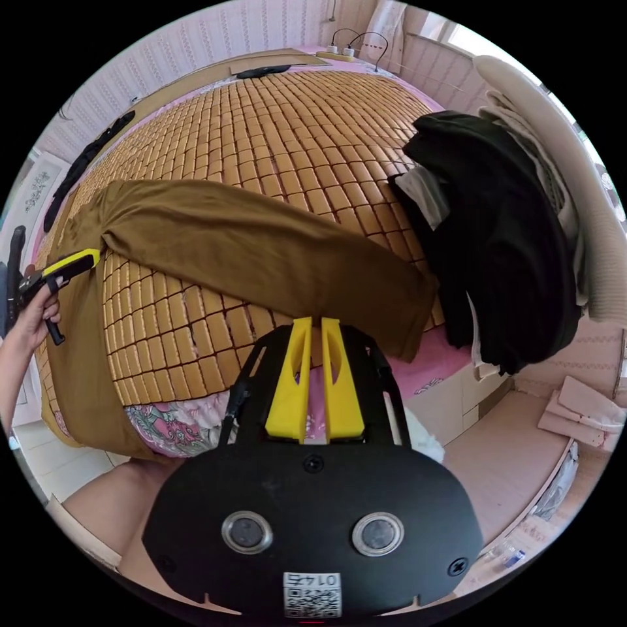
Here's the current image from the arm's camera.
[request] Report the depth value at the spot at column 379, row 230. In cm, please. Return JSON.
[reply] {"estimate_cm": 20.3}
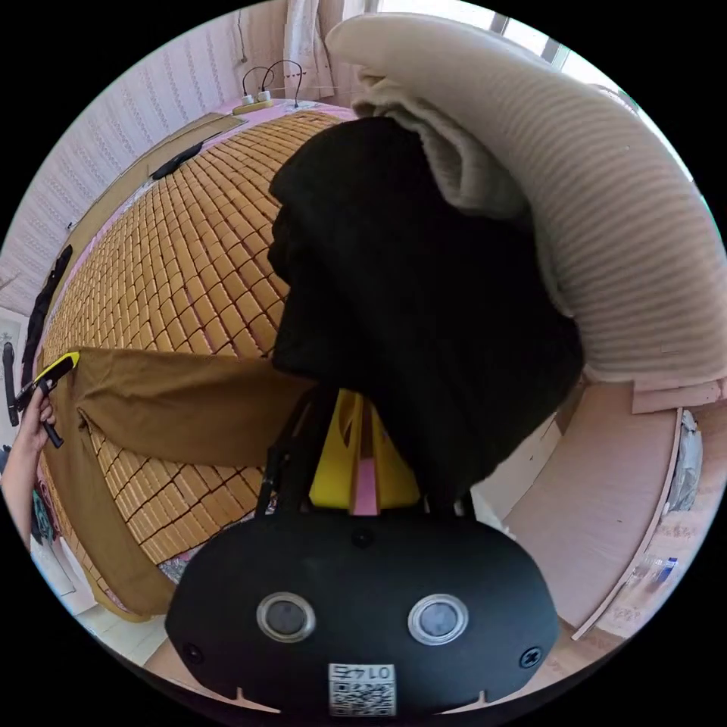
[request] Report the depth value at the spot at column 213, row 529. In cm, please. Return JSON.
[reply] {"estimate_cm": 18.7}
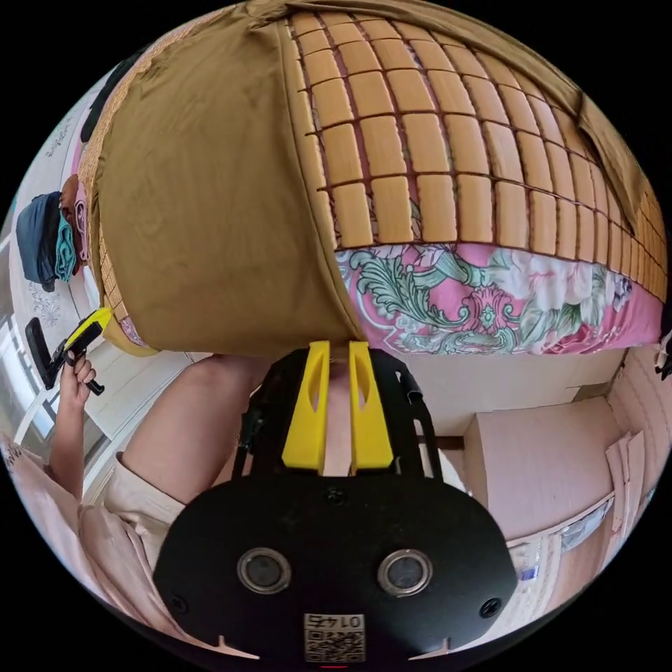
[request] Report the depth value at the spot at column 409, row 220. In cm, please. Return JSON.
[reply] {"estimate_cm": 8.7}
